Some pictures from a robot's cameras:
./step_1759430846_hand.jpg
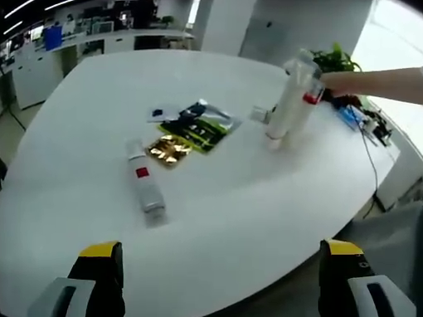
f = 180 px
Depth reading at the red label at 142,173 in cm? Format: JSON {"result_cm": 20.7}
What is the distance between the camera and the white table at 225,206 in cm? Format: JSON {"result_cm": 23.0}
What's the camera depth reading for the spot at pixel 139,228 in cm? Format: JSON {"result_cm": 18.3}
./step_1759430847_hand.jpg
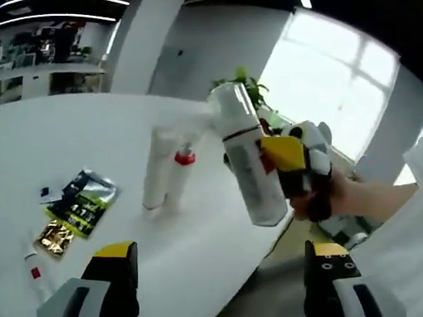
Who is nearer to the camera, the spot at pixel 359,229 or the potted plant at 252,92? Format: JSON {"result": "potted plant at 252,92"}
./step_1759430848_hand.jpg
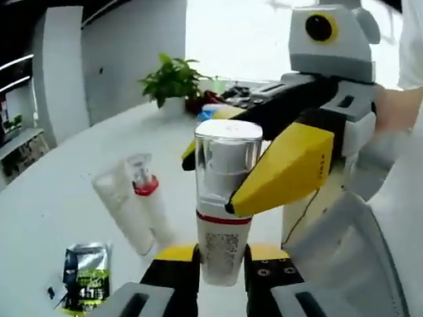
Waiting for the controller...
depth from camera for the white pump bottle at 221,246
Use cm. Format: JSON {"result_cm": 8.5}
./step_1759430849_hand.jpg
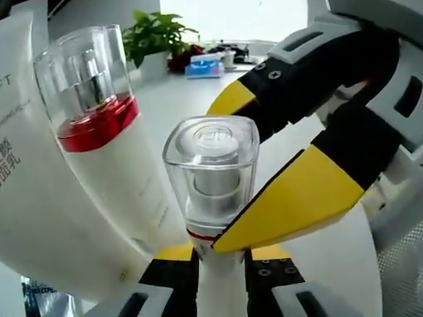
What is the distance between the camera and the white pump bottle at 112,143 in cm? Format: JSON {"result_cm": 6.4}
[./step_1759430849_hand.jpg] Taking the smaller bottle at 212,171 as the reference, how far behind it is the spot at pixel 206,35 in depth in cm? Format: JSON {"result_cm": 159.7}
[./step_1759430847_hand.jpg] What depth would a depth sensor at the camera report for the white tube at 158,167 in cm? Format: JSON {"result_cm": 25.8}
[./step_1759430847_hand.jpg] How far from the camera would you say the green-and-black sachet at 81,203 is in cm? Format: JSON {"result_cm": 26.3}
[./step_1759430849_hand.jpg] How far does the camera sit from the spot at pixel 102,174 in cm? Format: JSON {"result_cm": 6.6}
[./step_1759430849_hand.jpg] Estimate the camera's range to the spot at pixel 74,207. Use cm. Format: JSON {"result_cm": 17.9}
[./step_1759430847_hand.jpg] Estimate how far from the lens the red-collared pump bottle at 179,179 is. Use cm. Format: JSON {"result_cm": 31.2}
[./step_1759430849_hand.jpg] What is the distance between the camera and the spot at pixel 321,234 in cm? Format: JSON {"result_cm": 13.5}
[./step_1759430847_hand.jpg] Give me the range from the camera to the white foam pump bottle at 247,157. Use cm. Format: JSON {"result_cm": 13.2}
